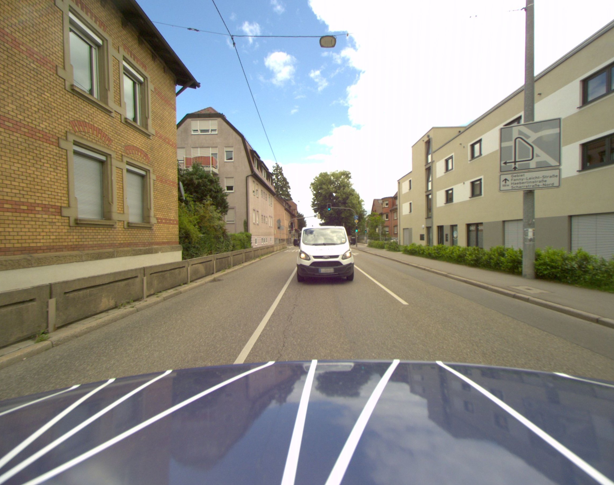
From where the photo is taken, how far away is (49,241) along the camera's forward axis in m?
5.73

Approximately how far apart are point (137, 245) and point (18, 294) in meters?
3.48

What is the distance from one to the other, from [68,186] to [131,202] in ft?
7.66

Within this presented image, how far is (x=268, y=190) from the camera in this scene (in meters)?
31.0

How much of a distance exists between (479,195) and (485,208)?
70.8 inches

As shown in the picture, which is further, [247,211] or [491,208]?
[247,211]

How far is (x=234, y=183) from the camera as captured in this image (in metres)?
22.5

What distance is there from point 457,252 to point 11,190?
1539cm

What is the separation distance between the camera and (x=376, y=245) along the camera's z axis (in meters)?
29.4

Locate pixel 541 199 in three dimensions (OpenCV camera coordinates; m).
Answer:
(12.40, -2.28, 12.32)

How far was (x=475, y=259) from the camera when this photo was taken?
10.6m

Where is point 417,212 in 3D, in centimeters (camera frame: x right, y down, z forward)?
(1310, -353, 2812)

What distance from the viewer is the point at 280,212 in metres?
47.5

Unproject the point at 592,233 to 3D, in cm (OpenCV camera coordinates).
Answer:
(1246, -41, 1013)

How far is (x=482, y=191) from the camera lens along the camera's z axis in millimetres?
17174

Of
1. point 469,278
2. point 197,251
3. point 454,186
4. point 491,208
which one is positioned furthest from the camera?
point 454,186

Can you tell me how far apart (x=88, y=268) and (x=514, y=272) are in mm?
13214

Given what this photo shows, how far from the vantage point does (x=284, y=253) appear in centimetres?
2518

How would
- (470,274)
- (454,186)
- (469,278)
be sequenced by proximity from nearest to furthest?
1. (469,278)
2. (470,274)
3. (454,186)

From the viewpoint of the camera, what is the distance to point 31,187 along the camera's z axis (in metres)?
5.37

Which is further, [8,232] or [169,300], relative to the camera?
[169,300]

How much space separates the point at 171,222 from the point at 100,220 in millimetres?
3120

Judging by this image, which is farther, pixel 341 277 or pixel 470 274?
pixel 470 274
